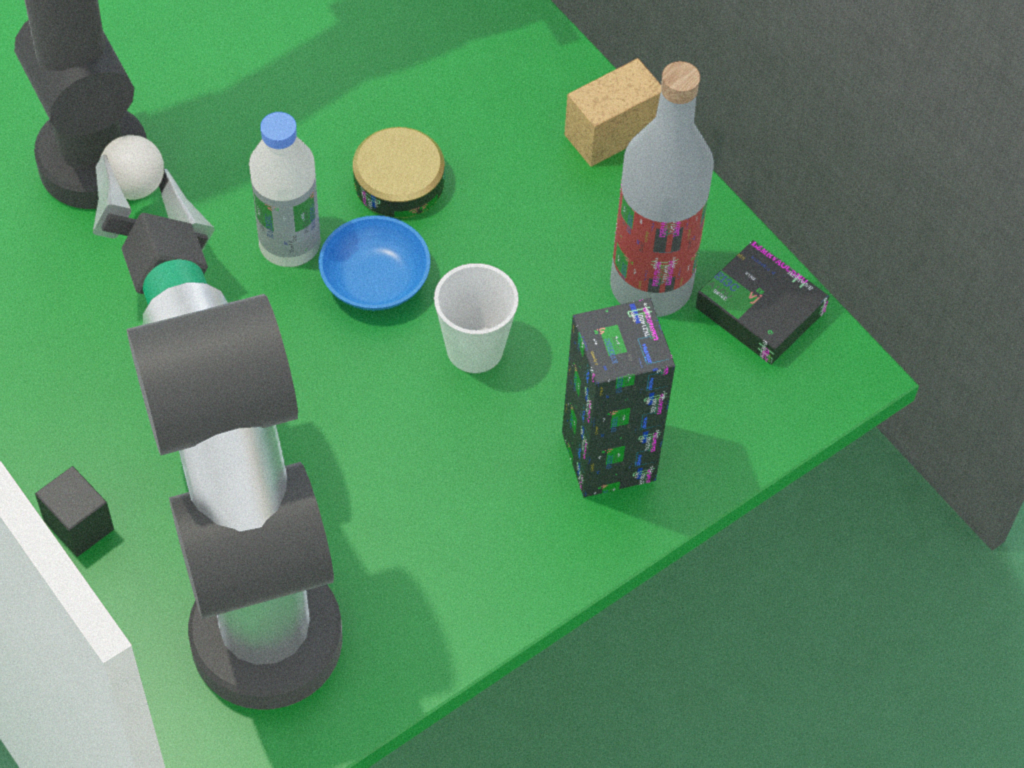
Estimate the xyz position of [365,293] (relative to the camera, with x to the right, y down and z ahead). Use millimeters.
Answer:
(-133, -82, 2087)

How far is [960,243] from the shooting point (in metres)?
2.363

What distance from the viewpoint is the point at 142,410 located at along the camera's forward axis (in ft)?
6.635

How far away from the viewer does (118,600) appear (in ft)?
6.323

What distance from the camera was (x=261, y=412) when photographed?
1660mm

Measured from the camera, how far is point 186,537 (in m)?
1.700

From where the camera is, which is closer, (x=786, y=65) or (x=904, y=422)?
(x=786, y=65)

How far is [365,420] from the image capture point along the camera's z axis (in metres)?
2.023

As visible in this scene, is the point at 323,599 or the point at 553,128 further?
the point at 553,128

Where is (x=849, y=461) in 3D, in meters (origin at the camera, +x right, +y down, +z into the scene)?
(0.399, 0.092, 2.708)

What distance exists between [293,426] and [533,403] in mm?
213

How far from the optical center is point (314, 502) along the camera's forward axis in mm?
1718

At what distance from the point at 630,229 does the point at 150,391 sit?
52.8cm

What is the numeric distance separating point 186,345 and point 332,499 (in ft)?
1.221

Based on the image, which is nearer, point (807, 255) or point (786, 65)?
point (786, 65)

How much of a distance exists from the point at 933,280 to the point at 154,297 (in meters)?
0.922

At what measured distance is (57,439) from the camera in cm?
200.5
